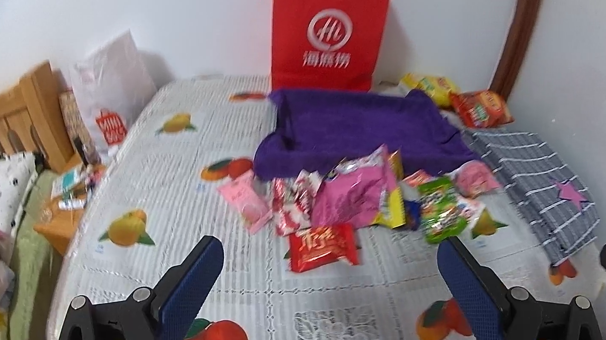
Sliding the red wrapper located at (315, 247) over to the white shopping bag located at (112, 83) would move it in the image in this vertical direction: up.
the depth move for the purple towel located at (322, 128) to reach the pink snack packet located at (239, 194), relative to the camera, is closer
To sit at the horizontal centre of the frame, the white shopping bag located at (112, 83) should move right.
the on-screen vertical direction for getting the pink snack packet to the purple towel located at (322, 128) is up
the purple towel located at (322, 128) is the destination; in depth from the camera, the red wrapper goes farther
